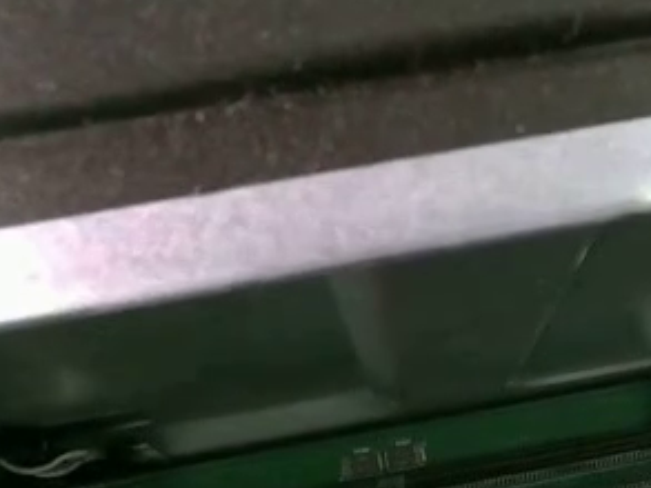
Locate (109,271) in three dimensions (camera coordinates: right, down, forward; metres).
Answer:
(-0.011, 0.001, 0.046)

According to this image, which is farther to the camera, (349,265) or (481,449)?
(481,449)

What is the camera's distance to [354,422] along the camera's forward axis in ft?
0.61

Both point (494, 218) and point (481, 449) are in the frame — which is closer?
point (494, 218)

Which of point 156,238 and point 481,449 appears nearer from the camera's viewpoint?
point 156,238

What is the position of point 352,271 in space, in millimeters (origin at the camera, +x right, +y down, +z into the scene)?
(1, 1, 46)

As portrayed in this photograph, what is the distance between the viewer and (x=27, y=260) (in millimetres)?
46

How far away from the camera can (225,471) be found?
18.8 centimetres

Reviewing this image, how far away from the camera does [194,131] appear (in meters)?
0.05

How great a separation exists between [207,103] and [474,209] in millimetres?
15

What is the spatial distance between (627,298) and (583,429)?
0.235 ft

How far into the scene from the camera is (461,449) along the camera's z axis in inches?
7.24

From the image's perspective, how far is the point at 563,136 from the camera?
0.04m

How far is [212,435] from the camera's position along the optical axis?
184mm

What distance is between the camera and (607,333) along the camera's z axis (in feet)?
0.47

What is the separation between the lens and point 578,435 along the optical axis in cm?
18.1

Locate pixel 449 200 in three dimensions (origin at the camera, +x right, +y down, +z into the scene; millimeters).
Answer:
(6, -2, 45)
